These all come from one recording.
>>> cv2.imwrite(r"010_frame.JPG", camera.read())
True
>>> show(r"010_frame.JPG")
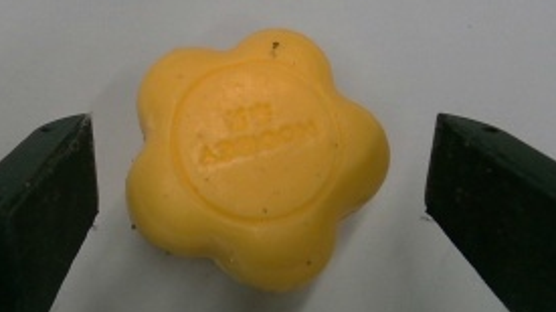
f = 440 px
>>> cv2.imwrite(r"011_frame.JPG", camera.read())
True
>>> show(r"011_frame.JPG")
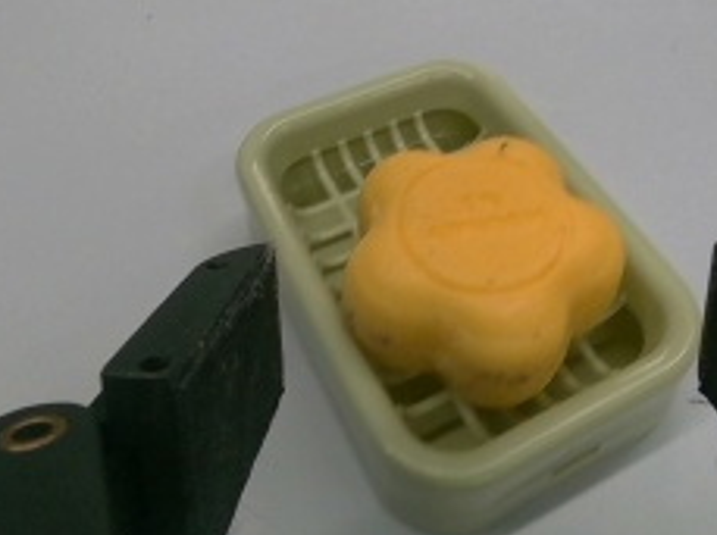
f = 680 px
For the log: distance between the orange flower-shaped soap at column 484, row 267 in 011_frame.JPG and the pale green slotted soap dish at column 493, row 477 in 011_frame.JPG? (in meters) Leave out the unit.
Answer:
0.043
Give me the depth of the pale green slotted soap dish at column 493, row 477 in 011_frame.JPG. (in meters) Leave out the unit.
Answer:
0.139
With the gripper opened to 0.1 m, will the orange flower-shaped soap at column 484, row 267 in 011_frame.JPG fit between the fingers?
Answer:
yes
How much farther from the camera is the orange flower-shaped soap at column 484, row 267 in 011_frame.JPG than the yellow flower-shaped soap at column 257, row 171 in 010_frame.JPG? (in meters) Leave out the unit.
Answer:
0.047
